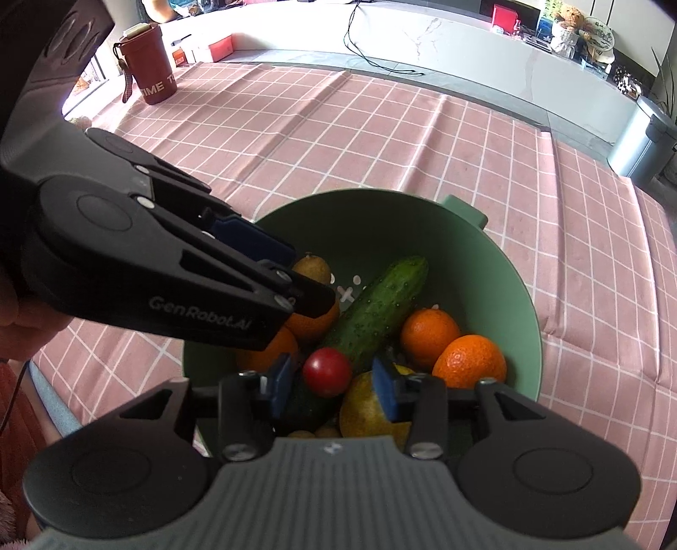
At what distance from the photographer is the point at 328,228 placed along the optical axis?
0.211 metres

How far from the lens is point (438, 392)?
8.3 cm

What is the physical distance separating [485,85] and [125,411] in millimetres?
1687

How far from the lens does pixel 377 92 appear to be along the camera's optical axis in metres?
0.401

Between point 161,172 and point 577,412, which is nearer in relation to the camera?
point 161,172

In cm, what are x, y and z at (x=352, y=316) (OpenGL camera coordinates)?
(1.2, -2.0, -19.8)

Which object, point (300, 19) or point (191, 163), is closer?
point (191, 163)

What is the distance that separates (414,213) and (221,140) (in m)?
0.292

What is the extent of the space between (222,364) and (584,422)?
0.281 m

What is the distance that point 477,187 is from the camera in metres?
0.302

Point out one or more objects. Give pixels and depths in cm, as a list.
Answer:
- small red tomato [326, 372]: 13.9 cm

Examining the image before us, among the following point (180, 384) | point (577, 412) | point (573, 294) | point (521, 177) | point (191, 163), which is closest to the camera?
point (180, 384)

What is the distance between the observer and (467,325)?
0.202 meters

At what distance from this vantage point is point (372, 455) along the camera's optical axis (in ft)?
0.181

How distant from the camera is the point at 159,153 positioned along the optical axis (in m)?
0.360

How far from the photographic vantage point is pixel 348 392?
17.0 centimetres

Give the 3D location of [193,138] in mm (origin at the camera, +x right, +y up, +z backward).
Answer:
(-191, 199, -369)

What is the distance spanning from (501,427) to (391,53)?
66.92 inches
